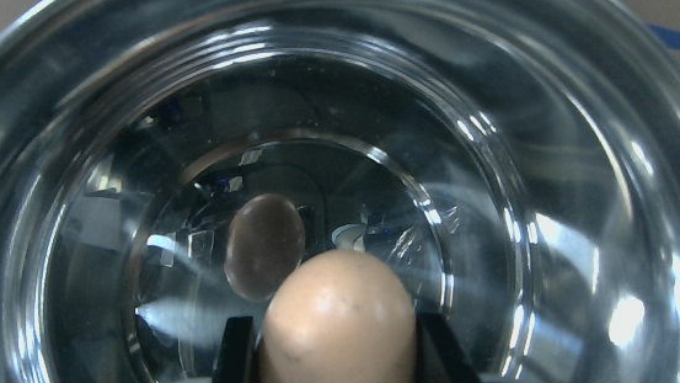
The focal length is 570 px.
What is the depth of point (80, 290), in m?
0.21
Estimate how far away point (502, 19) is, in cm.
16.3
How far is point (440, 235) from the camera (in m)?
0.24
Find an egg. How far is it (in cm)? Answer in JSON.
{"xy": [337, 351], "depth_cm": 13.6}
